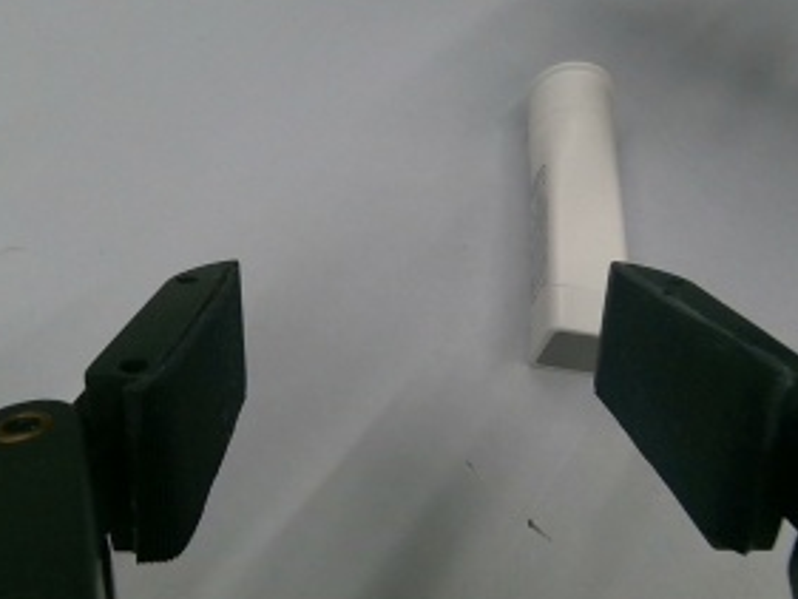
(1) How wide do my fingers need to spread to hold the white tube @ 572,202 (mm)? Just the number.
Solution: 21
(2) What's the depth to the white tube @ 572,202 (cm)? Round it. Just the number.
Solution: 16
